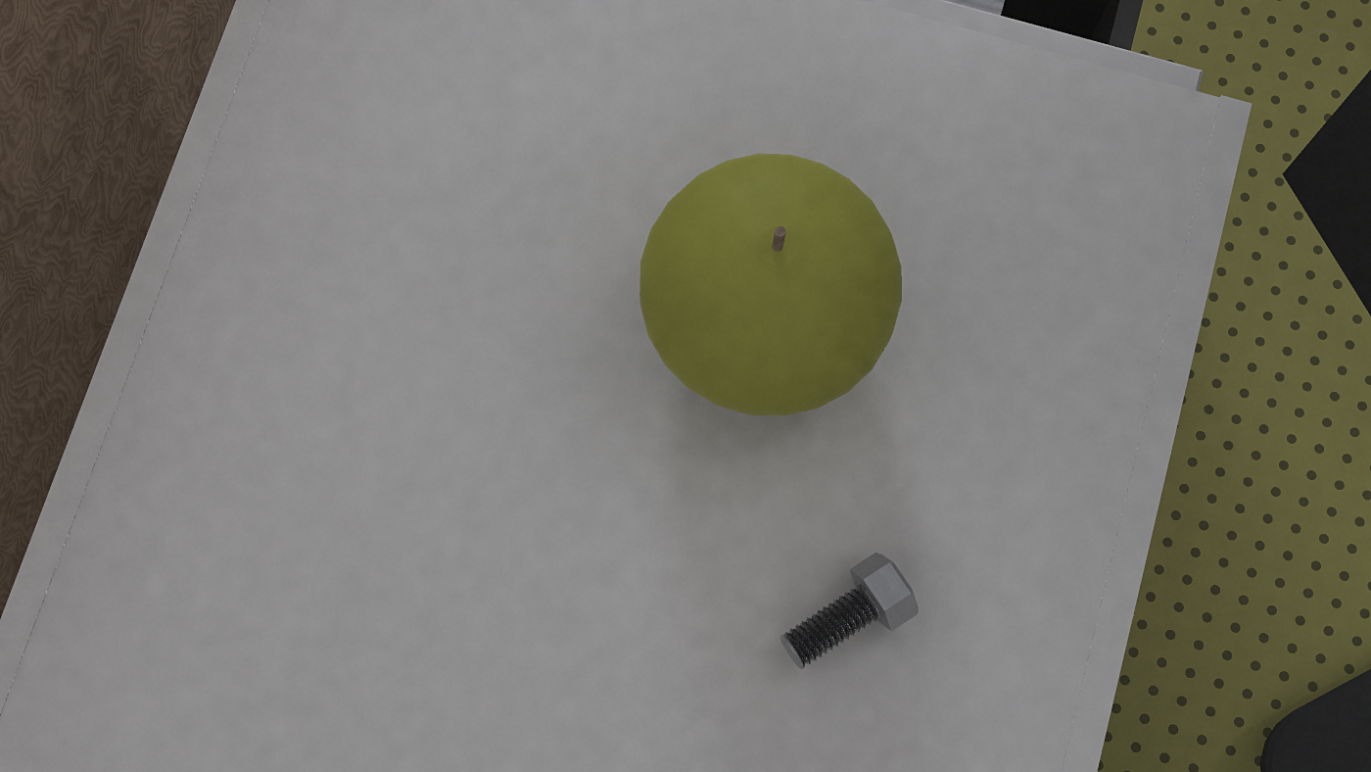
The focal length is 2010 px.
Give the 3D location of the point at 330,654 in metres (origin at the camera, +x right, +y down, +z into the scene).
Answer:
(-0.086, 0.065, 0.489)

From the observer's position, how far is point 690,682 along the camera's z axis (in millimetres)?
488

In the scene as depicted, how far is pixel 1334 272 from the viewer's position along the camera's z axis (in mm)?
801

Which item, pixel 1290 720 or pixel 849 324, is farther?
pixel 1290 720

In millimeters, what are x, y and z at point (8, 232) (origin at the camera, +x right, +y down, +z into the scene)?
(-207, -47, 615)

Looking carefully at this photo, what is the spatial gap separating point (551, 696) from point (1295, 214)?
1.466ft

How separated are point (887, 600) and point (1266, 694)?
0.333 metres

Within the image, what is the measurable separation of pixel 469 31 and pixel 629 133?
0.168ft

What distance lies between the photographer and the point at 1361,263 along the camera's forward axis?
66.4cm

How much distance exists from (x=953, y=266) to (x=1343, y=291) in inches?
13.43

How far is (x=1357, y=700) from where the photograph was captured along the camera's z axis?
74.7 centimetres

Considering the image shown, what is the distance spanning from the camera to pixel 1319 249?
803 mm

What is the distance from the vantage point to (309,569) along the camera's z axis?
0.494m

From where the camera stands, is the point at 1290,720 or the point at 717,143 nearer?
the point at 717,143

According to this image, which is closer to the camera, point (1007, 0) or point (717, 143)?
point (717, 143)

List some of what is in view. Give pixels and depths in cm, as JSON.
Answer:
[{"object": "bolt", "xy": [854, 610], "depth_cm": 48.2}]

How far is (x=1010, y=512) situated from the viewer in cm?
50.1

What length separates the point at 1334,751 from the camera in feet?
2.433
